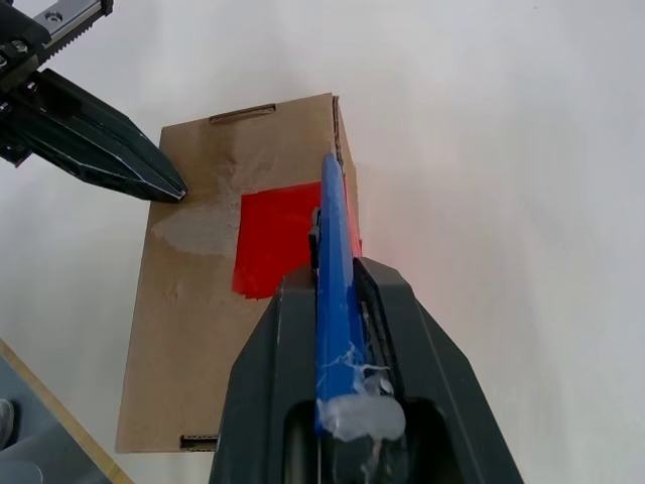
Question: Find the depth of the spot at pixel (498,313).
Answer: 17.9 cm

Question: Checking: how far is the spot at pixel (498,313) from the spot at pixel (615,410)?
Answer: 5.5 cm

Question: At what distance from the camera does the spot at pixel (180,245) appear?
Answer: 16.4 cm

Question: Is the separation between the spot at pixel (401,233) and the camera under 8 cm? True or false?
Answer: false

